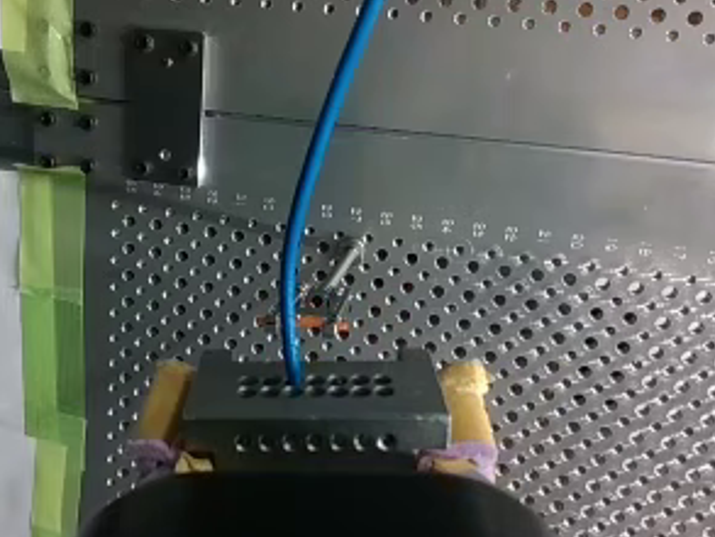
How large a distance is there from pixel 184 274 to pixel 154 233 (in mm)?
35

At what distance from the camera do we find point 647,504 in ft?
1.663

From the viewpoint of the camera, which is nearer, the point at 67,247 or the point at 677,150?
the point at 677,150

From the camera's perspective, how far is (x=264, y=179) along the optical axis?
1.605ft

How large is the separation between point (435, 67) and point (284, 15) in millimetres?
100

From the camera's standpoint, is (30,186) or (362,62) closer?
(362,62)

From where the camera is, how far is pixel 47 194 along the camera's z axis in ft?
1.680

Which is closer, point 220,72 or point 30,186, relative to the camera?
point 220,72

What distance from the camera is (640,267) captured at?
470 millimetres

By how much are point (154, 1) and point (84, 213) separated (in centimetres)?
15.3

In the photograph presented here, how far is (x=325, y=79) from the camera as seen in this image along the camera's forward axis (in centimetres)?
46.8

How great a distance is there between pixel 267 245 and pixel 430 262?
0.112 metres

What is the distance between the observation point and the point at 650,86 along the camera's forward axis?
0.445m

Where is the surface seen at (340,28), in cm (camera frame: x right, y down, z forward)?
(-1.1, -14.9, 45.9)

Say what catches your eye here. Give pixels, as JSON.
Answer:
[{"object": "blue cable", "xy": [306, 179]}]

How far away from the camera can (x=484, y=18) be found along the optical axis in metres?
0.447

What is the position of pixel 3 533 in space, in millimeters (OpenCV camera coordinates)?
(-295, 221, 593)

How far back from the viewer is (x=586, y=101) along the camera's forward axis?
451 millimetres
